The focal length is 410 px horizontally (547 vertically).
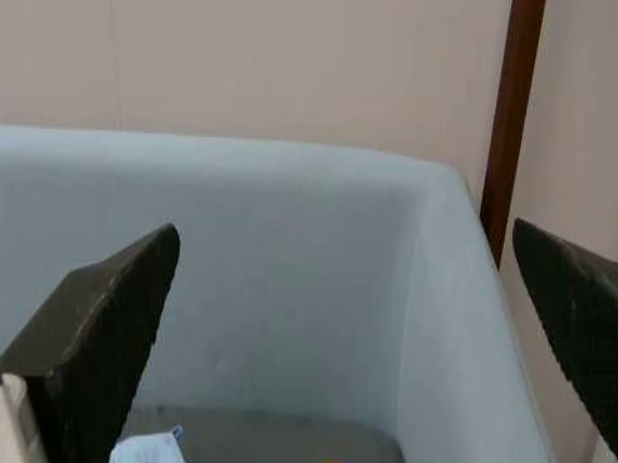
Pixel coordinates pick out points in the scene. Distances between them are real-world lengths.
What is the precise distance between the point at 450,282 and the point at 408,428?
8.12 inches

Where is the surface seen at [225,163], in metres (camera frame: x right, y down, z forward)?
(-0.145, -0.089, 0.708)

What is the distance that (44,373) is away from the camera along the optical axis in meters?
0.07

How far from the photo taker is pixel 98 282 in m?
0.09

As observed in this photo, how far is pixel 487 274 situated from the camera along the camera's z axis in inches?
23.01

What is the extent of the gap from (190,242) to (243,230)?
9.7 cm

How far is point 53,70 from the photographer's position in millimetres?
803

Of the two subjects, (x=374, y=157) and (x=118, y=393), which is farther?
(x=374, y=157)

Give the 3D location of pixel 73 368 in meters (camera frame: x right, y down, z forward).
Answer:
(-0.042, 0.018, 0.071)

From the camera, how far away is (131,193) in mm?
708

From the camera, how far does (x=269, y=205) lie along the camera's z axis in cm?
70.1

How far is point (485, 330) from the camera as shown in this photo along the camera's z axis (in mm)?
522

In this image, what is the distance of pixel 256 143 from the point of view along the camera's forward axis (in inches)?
29.46

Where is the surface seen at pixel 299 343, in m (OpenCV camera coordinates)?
(-0.017, 0.155, 0.748)

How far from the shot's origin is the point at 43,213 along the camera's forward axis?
28.47 inches

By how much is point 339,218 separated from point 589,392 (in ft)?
1.99

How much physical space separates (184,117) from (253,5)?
21.3 centimetres

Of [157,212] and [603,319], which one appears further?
[157,212]

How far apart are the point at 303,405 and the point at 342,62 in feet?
1.64

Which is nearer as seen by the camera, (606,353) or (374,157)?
(606,353)

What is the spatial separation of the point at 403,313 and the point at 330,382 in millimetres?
172
